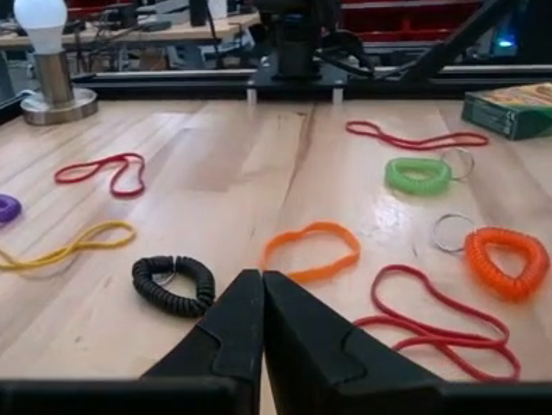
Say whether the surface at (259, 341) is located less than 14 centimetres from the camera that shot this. Yep.
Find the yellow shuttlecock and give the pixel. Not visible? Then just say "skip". skip
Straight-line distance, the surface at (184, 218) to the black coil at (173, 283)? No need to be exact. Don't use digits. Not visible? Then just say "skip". Eight centimetres.
